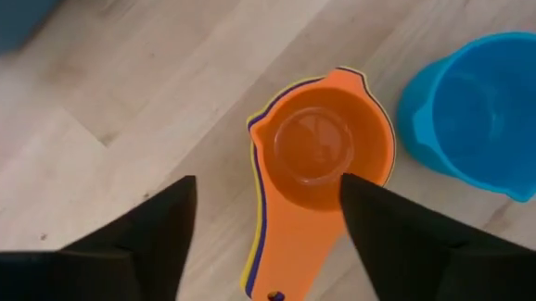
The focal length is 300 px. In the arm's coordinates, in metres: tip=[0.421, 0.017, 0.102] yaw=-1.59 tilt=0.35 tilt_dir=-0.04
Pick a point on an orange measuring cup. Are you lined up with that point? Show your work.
Orange measuring cup: at (320, 130)
Where the gripper would land: (260, 172)
Offset right in the image ≈ 0.041 m
Offset up in the image ≈ 0.023 m
Image right, in the arm's axes = (cos(yaw), sin(yaw)) = (cos(-1.59), sin(-1.59)) = (-0.019, -1.000)
Image up, in the arm's axes = (-sin(yaw), cos(yaw)) = (1.000, -0.019)
Move = offset right × image right + offset up × image up = 0.041 × (-0.019, -1.000) + 0.023 × (1.000, -0.019) = (0.022, -0.041) m
Goal = tip + move = (0.421, 0.017) + (0.022, -0.041) = (0.443, -0.024) m
Length of the move = √(0.022² + (-0.041)²) = 0.047 m
Lined up (within 0.02 m)? 0.047 ≥ 0.02, so no
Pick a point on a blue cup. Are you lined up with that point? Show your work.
Blue cup: at (466, 106)
Where the gripper would land: (260, 172)
Offset right in the image ≈ 0.147 m
Offset up in the image ≈ 0.040 m
Image right, in the arm's axes = (cos(yaw), sin(yaw)) = (cos(-1.59), sin(-1.59)) = (-0.019, -1.000)
Image up, in the arm's axes = (-sin(yaw), cos(yaw)) = (1.000, -0.019)
Move = offset right × image right + offset up × image up = 0.147 × (-0.019, -1.000) + 0.040 × (1.000, -0.019) = (0.037, -0.148) m
Goal = tip + move = (0.421, 0.017) + (0.037, -0.148) = (0.458, -0.131) m
Length of the move = √(0.037² + (-0.148)²) = 0.153 m
Lined up (within 0.02 m)? 0.153 ≥ 0.02, so no
